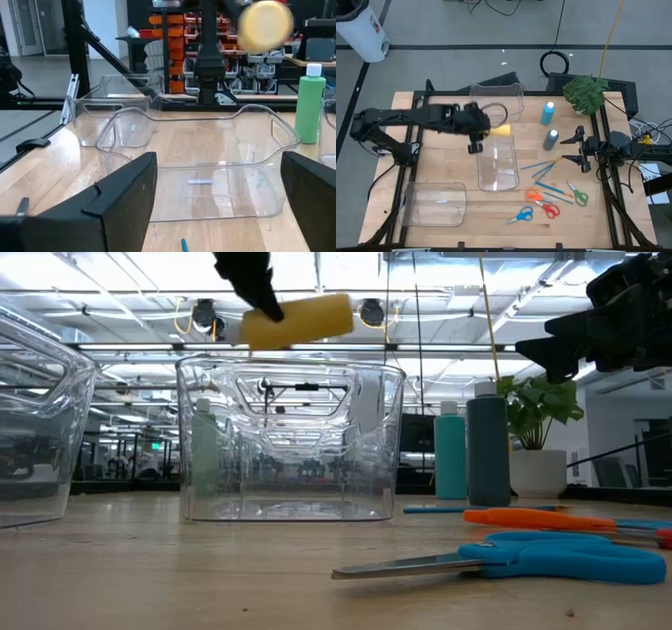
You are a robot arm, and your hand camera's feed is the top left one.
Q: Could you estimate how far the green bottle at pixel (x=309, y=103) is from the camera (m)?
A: It's about 0.533 metres away.
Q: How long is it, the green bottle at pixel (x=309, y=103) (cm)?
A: It comes to about 16.4 centimetres.
